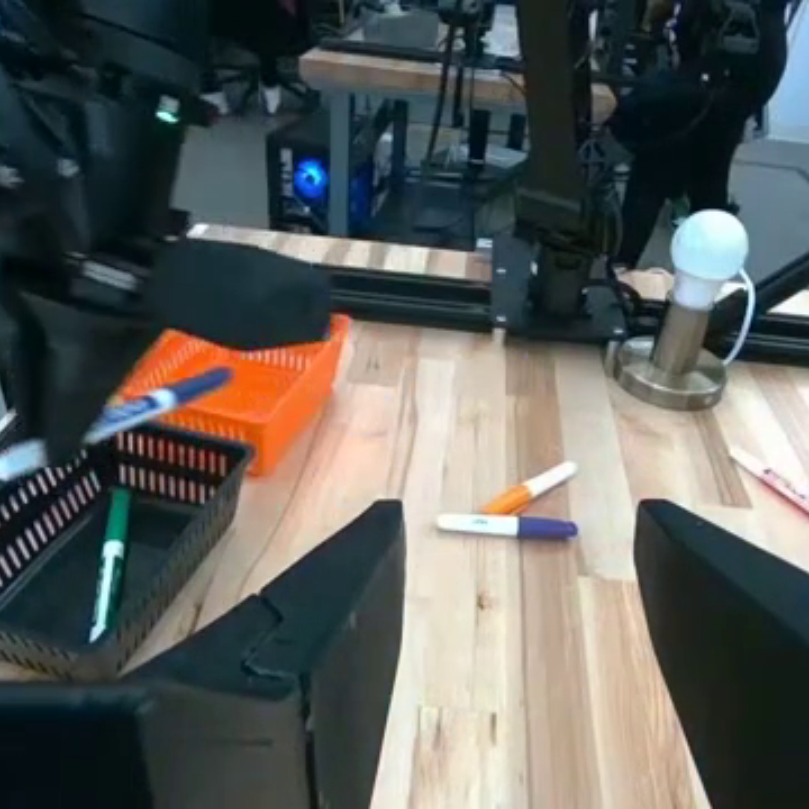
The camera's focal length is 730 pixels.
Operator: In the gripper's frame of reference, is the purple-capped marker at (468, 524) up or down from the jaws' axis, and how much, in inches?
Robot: 6.7 inches down
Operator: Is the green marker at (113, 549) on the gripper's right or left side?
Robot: left
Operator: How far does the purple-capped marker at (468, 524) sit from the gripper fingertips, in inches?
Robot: ~14.0 inches
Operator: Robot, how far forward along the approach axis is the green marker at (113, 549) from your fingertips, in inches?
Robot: ~10.4 inches
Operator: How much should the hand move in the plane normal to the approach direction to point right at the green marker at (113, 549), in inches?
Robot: 8.2 inches left / 6.3 inches down
